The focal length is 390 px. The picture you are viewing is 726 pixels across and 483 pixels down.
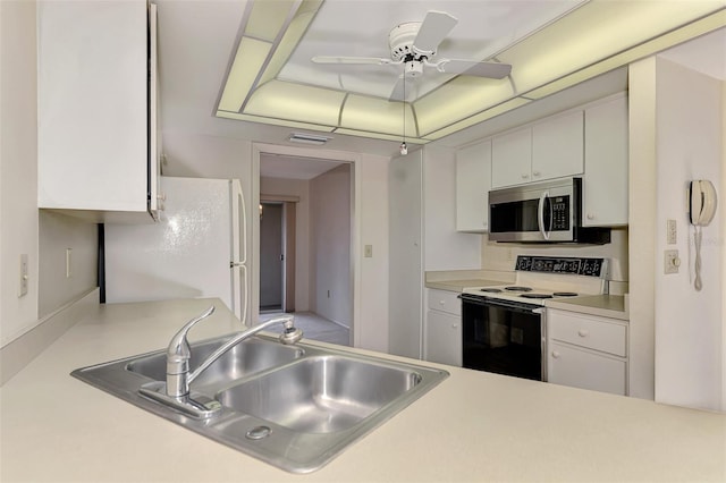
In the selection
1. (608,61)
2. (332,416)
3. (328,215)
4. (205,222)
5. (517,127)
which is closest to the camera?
(332,416)

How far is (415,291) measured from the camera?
3.51m

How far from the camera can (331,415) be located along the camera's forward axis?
108 cm

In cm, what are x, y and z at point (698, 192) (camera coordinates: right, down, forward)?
(167, -25, 197)

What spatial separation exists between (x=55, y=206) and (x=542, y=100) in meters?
2.42

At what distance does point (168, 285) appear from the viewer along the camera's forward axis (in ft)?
7.34

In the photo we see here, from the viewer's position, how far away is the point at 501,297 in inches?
104

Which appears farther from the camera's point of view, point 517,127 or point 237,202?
point 517,127

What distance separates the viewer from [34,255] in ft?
3.63

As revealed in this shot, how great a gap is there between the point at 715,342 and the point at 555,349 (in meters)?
0.84

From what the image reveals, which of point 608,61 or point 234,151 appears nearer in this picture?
point 608,61

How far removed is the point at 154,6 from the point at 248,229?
6.85ft

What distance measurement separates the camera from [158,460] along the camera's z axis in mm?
570

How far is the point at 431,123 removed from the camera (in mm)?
3051

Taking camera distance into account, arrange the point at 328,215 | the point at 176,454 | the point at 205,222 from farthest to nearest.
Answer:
the point at 328,215
the point at 205,222
the point at 176,454

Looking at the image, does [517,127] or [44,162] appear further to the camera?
[517,127]

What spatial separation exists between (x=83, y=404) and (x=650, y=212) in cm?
222

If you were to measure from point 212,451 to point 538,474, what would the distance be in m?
0.47

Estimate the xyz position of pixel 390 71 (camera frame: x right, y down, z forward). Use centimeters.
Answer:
(17, -105, 245)

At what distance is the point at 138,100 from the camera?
121 cm

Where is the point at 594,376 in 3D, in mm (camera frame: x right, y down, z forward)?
(1241, 725, 2107)

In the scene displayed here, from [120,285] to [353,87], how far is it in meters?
1.88

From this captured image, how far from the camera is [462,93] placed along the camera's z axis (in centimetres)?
270
